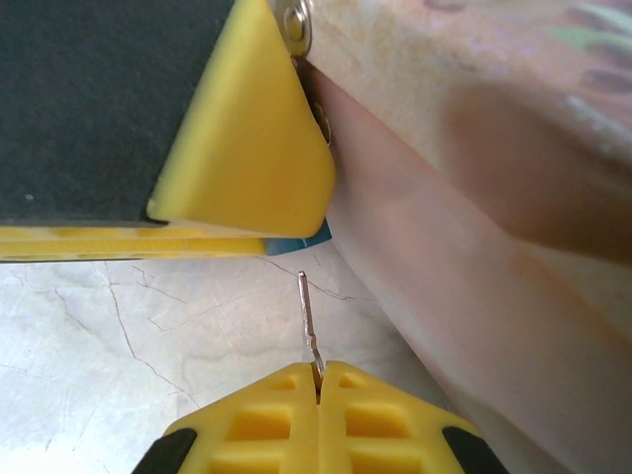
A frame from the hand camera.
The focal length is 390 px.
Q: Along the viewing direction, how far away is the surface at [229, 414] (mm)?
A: approx. 69 millimetres
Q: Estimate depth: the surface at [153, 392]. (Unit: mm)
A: approx. 126 millimetres
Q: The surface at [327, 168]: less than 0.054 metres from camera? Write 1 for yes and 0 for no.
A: 0
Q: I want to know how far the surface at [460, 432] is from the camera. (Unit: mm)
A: approx. 62 millimetres
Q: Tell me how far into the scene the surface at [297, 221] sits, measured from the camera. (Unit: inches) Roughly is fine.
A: approx. 3 inches
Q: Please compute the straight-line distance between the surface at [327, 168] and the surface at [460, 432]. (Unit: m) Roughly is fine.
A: approx. 0.05 metres
